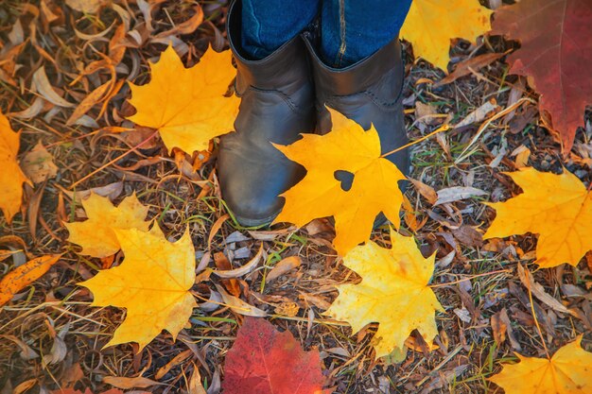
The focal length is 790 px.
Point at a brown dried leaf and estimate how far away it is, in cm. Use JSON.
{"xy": [39, 164], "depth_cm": 93.9}
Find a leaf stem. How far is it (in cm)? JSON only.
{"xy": [533, 314], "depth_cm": 89.0}
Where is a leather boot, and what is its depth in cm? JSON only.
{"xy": [365, 95], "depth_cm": 85.3}
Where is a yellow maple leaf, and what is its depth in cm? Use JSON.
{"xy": [331, 192], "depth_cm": 85.1}
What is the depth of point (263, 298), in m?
0.897
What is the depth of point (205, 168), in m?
0.944
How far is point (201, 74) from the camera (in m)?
0.911
